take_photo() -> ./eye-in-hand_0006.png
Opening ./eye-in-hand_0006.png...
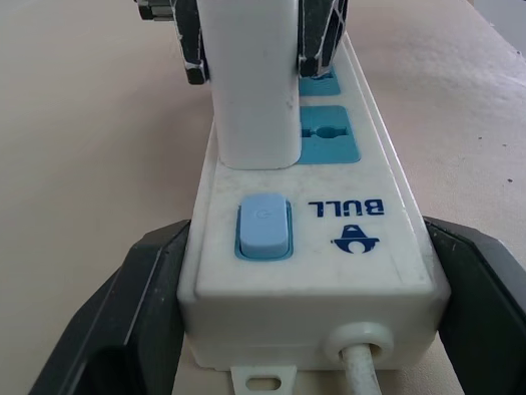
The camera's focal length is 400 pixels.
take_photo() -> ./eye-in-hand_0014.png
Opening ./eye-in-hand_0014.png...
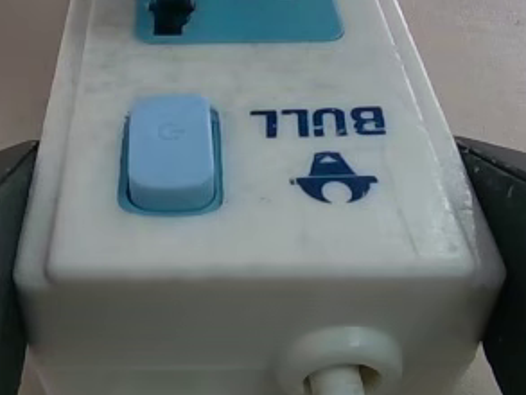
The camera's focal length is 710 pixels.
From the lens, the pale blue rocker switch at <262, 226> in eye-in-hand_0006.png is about 9 cm away.
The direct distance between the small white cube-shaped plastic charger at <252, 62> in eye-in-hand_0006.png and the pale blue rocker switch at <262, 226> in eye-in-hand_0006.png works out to 4 cm.
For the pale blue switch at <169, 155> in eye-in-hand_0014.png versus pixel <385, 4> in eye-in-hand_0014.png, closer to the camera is the pale blue switch at <169, 155> in eye-in-hand_0014.png.
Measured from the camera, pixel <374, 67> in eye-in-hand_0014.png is 10 cm away.
